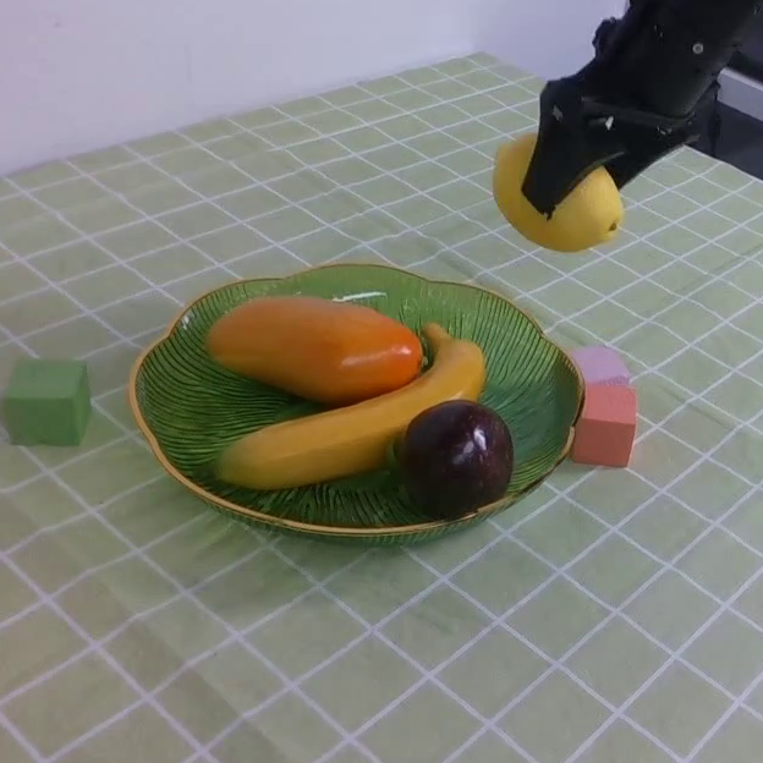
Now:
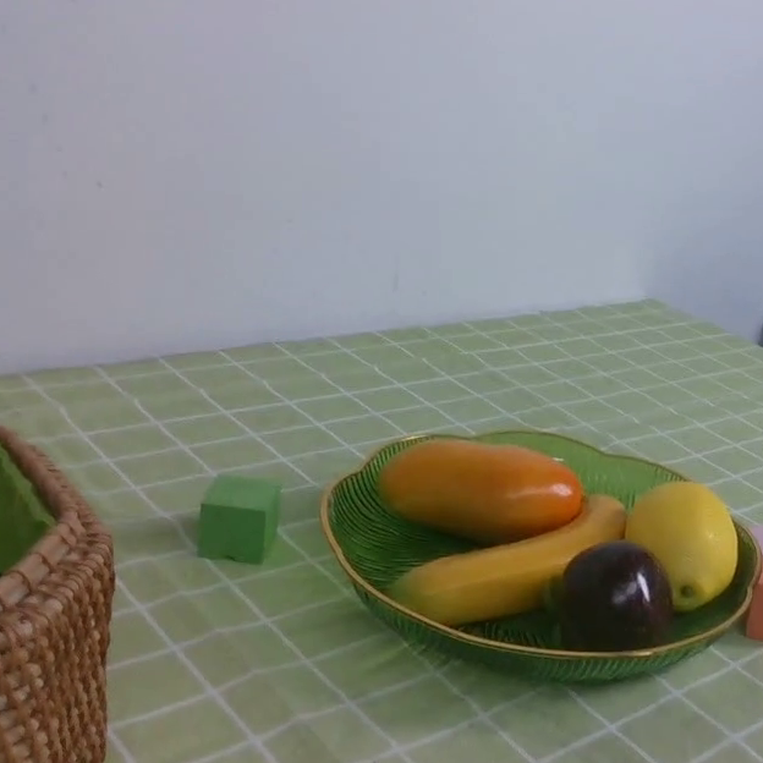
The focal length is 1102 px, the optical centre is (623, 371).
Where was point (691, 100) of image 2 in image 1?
out of view
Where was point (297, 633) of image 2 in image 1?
[126, 522]
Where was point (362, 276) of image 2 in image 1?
[150, 73]
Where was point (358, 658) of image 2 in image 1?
[191, 541]
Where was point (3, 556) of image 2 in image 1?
out of view
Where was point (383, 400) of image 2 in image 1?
[192, 222]
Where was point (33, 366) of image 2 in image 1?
out of view
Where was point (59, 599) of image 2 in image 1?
out of view
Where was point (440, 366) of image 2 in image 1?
[253, 169]
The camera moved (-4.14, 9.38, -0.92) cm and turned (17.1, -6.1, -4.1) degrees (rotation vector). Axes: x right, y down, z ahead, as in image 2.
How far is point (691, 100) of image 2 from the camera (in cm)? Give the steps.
Match in image 1: out of view, so can't triangulate
Depth ≈ 112.0 cm
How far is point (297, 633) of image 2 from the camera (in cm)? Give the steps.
Match in image 1: (126, 522)
Lens distortion: small
Corrected for the turn = (126, 522) rotated by (-17.1, 6.1, 4.1) degrees = (205, 832)
Disparity in y = 832 - 633 = 199 px
Pixels from centre = 832 - 371 = 461 px
Depth = (focal length · move down - pixels from centre · move ahead) / disparity = (1102 · 9.38 - 461 · (-0.92)) / 199 = (10336.76 - (-424.12)) / 199 = 10760.88 / 199 = 54.1 cm
